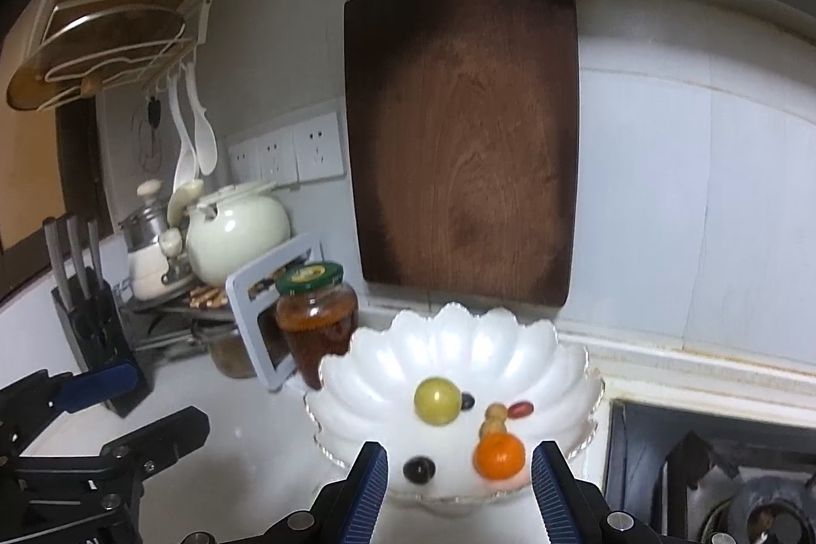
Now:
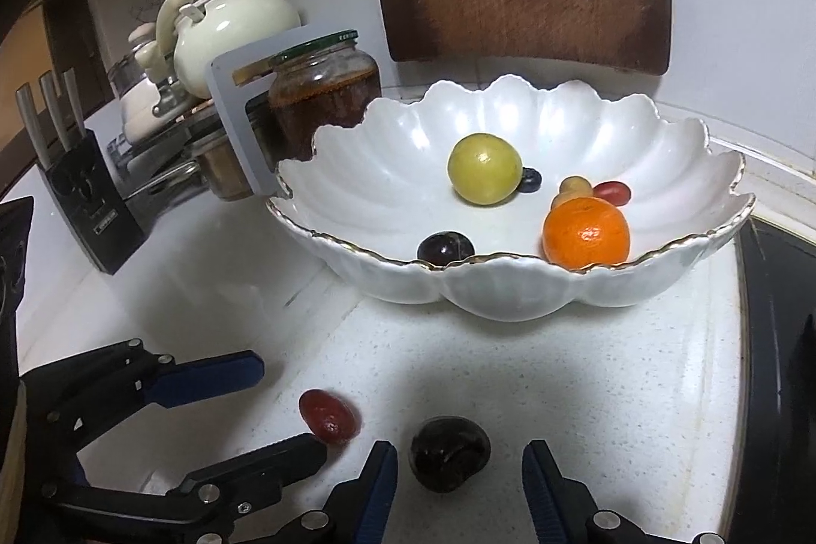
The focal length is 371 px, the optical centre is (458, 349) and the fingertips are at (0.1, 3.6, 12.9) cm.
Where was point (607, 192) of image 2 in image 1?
[517, 410]
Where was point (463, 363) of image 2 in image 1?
[432, 530]
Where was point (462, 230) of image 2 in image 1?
[427, 450]
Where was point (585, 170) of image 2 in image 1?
[504, 387]
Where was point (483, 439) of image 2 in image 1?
out of view
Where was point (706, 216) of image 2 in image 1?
[575, 430]
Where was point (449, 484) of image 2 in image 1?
out of view
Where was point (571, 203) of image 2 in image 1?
[491, 436]
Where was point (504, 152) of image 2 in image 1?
[450, 391]
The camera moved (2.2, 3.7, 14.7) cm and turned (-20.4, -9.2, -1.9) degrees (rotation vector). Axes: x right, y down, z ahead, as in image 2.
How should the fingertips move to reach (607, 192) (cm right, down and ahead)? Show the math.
In image 1: (517, 410)
Lens distortion: too large to triangulate
Estimated depth: about 21.4 cm
Right of the camera: about 9.8 cm
Down from the camera: about -10.4 cm
From the fingertips = (right, down, depth) - fingertips = (9.8, -10.4, 21.4) - (0.1, 3.6, 12.9) = (9.7, -14.0, 8.5) cm
If I closed now, would that point be between the fingertips? no
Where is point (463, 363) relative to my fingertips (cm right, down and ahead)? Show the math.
In image 1: (432, 530)
Lens distortion: too large to triangulate
Estimated depth: about 17.1 cm
Right of the camera = (x - centre x) * depth / focal length = (463 - 458) * 17.1 / 371 = 0.2 cm
Down from the camera = (y - centre y) * depth / focal length = (363 - 349) * 17.1 / 371 = 0.6 cm
From the fingertips = (right, down, depth) - fingertips = (0.2, 0.6, 17.1) - (0.1, 3.6, 12.9) = (0.1, -3.0, 4.2) cm
If I closed now, would that point be between the fingertips? no
